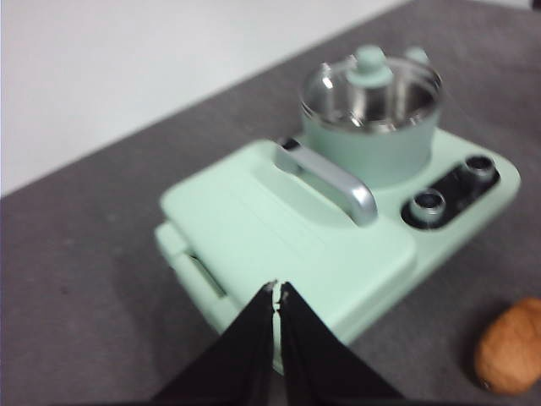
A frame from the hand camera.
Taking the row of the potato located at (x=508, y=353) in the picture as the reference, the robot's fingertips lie above it.
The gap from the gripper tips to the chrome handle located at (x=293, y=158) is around 29.0 cm.
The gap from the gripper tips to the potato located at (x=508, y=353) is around 28.8 cm.
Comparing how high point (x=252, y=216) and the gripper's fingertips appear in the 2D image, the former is higher.
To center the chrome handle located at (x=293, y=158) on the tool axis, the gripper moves 1.6 cm right and 2.6 cm down.
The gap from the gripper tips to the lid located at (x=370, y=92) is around 36.1 cm.
